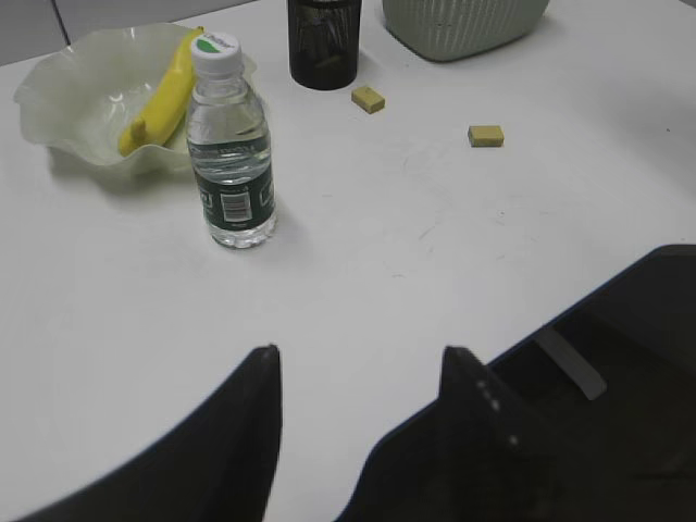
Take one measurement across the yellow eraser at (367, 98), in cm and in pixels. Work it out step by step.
Actual size ≈ 3.6 cm
Edges: (355, 89), (381, 109)
Size in pixels = √((381 - 355)² + (109 - 89)²) = 33 px
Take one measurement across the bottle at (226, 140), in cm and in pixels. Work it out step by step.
Actual size ≈ 5.5 cm
Edges: (189, 145), (269, 136)
Size in pixels = √((269 - 189)² + (145 - 136)²) = 81 px
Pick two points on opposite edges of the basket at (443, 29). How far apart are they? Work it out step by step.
Actual size ≈ 17.0 cm
Edges: (390, 30), (530, 30)
Size in pixels = 530 - 390 = 140 px
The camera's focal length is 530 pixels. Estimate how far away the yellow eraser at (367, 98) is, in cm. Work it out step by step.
Distance from the camera = focal length × actual size / size in pixels = 530 × 3.6 / 33 = 57.8 cm
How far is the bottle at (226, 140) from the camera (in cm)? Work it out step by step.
Distance from the camera = focal length × actual size / size in pixels = 530 × 5.5 / 81 = 36.0 cm
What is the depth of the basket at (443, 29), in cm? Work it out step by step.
Distance from the camera = focal length × actual size / size in pixels = 530 × 17.0 / 140 = 64.4 cm
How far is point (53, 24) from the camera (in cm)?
60.2
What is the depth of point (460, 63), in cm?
64.1
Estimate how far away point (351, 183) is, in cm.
50.1
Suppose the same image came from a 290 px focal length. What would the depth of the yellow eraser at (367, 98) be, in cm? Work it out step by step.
Distance from the camera = focal length × actual size / size in pixels = 290 × 3.6 / 33 = 31.6 cm
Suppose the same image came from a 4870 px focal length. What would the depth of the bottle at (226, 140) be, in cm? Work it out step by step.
Distance from the camera = focal length × actual size / size in pixels = 4870 × 5.5 / 81 = 330.7 cm
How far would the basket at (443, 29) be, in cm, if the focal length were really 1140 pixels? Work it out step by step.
Distance from the camera = focal length × actual size / size in pixels = 1140 × 17.0 / 140 = 138.4 cm
